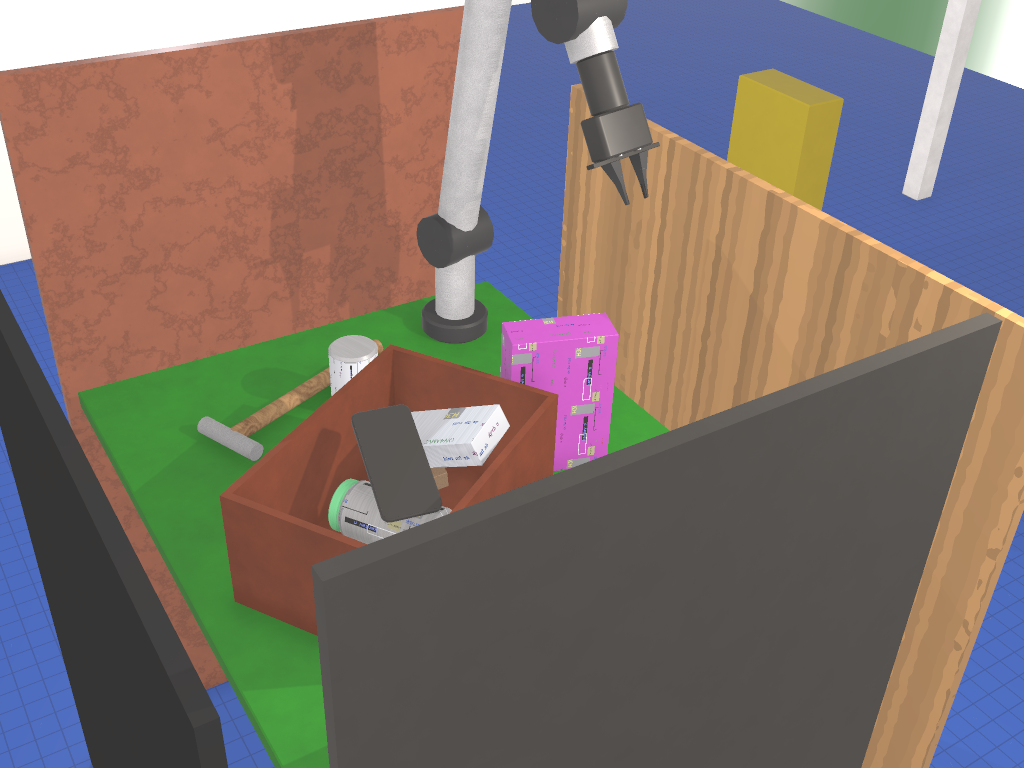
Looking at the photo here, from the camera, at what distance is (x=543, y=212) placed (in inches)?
169.39

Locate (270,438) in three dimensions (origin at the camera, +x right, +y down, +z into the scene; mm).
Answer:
(-360, 81, 1694)

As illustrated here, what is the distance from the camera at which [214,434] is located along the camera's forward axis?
1.667 metres

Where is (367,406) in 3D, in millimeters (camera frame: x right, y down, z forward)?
(-200, 31, 1571)

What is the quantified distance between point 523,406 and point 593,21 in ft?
1.680

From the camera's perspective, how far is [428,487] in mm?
1406

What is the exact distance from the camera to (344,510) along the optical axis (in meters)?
1.424

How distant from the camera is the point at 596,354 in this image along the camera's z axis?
61.09 inches

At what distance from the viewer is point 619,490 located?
97.5cm

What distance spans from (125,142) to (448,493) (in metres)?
0.716

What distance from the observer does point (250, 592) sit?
138.8cm

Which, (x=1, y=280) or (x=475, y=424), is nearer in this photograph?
(x=475, y=424)

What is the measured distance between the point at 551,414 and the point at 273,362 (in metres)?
0.574

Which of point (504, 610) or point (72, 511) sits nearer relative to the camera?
point (504, 610)

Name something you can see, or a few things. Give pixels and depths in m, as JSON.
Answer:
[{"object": "phone", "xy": [396, 463], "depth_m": 1.419}, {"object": "hammer", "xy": [264, 417], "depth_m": 1.703}]

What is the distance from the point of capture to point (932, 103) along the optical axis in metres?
4.307

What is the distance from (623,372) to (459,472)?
588 mm

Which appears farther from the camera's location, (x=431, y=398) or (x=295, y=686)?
(x=431, y=398)
